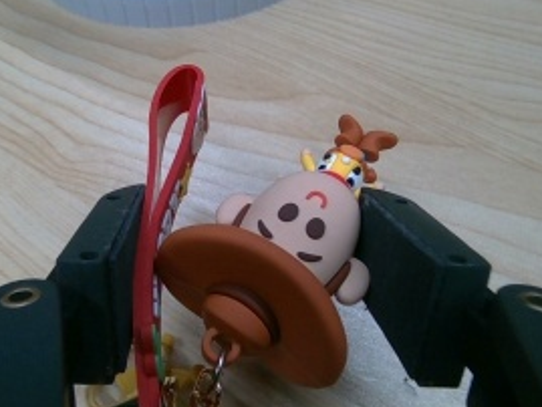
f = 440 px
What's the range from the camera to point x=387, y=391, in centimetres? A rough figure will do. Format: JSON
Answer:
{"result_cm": 12}
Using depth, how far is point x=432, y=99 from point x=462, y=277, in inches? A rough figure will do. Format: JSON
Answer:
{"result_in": 5}
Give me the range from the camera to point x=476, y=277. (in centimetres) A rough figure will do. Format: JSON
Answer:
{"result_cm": 7}
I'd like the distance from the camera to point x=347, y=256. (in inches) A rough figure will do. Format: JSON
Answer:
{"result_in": 4}
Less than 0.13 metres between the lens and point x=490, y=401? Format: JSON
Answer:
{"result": true}
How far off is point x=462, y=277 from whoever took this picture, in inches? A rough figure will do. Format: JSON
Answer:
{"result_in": 3}
